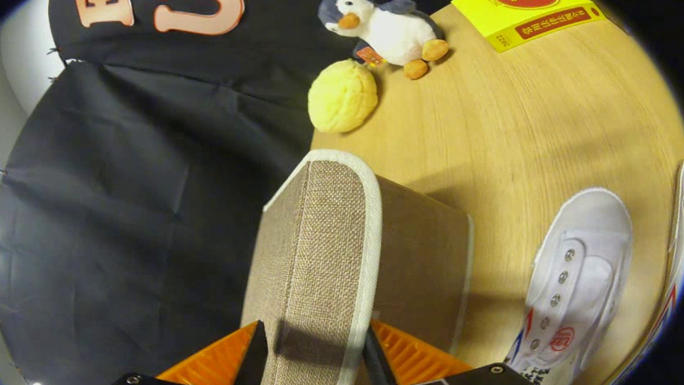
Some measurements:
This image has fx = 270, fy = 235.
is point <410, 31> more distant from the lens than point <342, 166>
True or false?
True.
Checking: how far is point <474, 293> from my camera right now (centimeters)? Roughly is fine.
23
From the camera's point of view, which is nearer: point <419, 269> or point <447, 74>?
point <419, 269>
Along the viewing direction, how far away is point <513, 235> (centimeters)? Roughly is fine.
22
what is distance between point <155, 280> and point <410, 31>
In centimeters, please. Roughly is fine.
105
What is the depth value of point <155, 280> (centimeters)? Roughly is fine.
70
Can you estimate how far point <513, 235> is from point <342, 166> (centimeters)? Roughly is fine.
19
